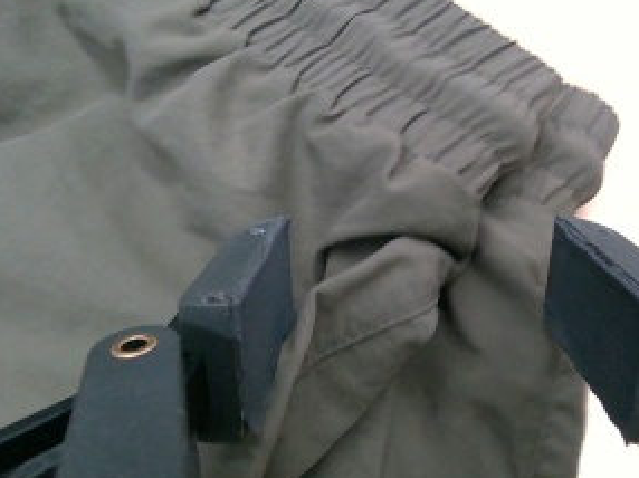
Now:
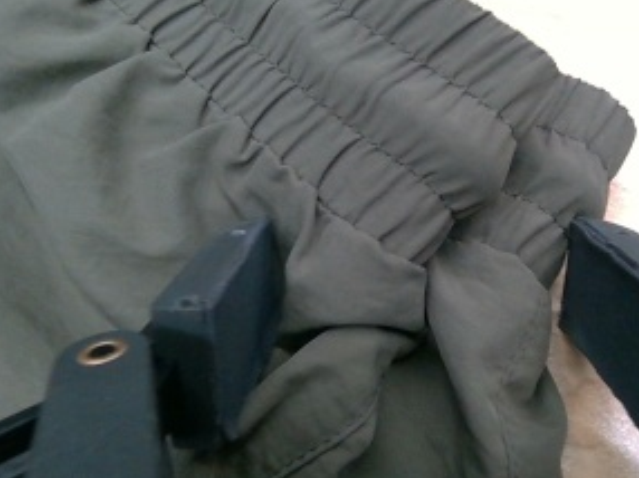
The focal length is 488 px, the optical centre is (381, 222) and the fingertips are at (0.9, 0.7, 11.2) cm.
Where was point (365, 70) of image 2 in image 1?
[430, 66]
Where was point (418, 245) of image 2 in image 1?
[479, 183]
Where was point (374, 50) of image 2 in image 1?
[435, 55]
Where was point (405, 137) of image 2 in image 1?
[467, 108]
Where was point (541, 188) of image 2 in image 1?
[555, 161]
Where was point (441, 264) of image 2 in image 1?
[485, 211]
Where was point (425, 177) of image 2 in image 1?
[484, 136]
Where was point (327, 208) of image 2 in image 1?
[409, 152]
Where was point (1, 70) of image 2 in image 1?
[141, 67]
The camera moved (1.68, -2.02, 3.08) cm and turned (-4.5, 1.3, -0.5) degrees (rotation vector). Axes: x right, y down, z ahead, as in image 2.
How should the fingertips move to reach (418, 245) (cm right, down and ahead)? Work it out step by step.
In image 1: (479, 183)
Lens distortion: small
Without the rotation = (479, 183) rotated by (4.5, -1.3, 0.5) degrees = (469, 145)
Parallax in y = 145 - 245 = -100 px
Pixels from centre = 145 - 222 = -77 px
Depth = (focal length * move down - pixels from centre * move ahead) / parallax = (488 * (-2.02) - (-77) * 3.08) / (-100) = (-985.76 - (-237.16)) / (-100) = -748.6 / (-100) = 7.5 cm
Right of the camera = (x - centre x) * depth / focal length = (418 - 381) * 7.5 / 488 = 0.6 cm
Down from the camera = (y - centre y) * depth / focal length = (245 - 222) * 7.5 / 488 = 0.4 cm
From the fingertips = (right, down, depth) - fingertips = (0.6, 0.4, 7.5) - (0.9, 0.7, 11.2) = (-0.3, -0.3, -3.7) cm
Would closing now pinch that exact spot? maybe
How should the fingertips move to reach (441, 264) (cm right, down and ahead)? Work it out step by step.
In image 1: (485, 211)
Lens distortion: small
Without the rotation = (485, 211) rotated by (4.5, -1.3, 0.5) degrees = (474, 174)
Parallax in y = 174 - 264 = -90 px
Pixels from centre = 174 - 222 = -48 px
Depth = (focal length * move down - pixels from centre * move ahead) / parallax = (488 * (-2.02) - (-48) * 3.08) / (-90) = (-985.76 - (-147.84)) / (-90) = -837.92 / (-90) = 9.3 cm
Right of the camera = (x - centre x) * depth / focal length = (441 - 381) * 9.3 / 488 = 1.1 cm
Down from the camera = (y - centre y) * depth / focal length = (264 - 222) * 9.3 / 488 = 0.8 cm
From the fingertips = (right, down, depth) - fingertips = (1.1, 0.8, 9.3) - (0.9, 0.7, 11.2) = (0.2, 0.1, -1.9) cm
Would closing now pinch that exact spot? yes
